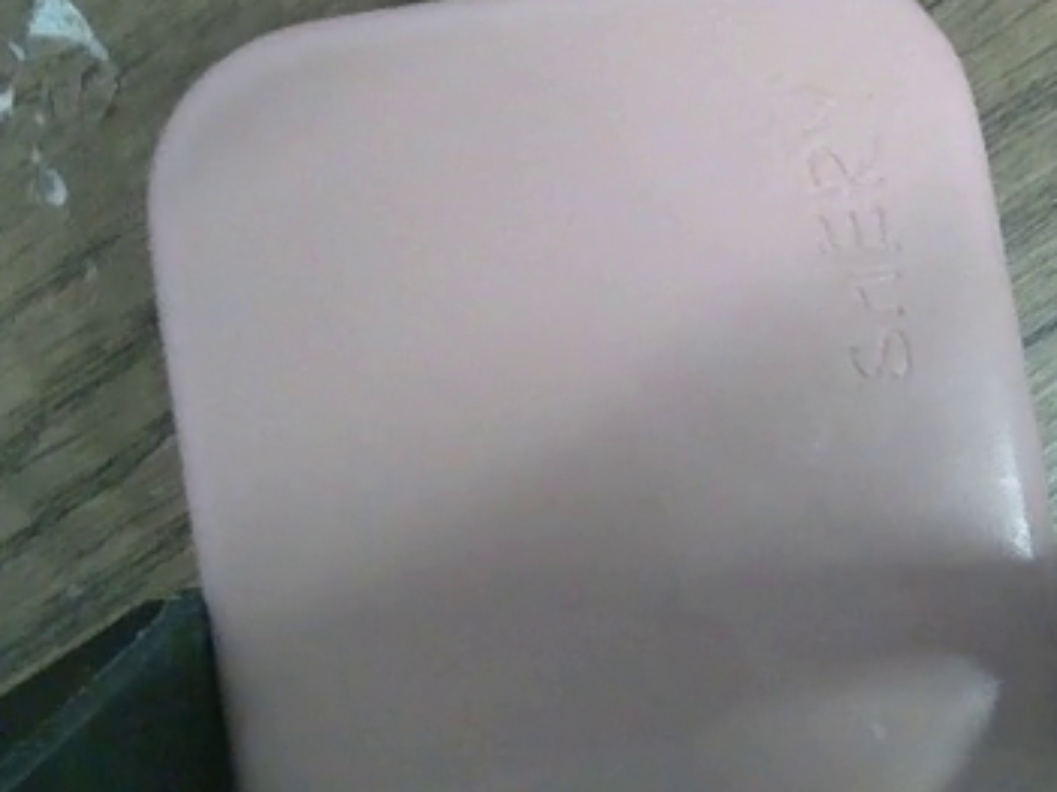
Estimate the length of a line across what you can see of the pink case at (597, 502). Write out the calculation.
Physical span ≈ 6.6 cm
Endpoints: (201, 565), (1037, 434)
Apparent span = √((1037 - 201)² + (565 - 434)²) = 846 px
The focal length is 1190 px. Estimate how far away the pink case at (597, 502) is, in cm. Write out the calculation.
Distance from the camera = focal length × physical span / apparent span = 1190 × 6.6 / 846 = 9.3 cm
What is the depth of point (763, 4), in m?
0.097
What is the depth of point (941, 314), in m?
0.094
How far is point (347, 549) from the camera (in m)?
0.089
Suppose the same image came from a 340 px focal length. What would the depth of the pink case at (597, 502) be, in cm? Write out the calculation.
Distance from the camera = focal length × physical span / apparent span = 340 × 6.6 / 846 = 2.7 cm
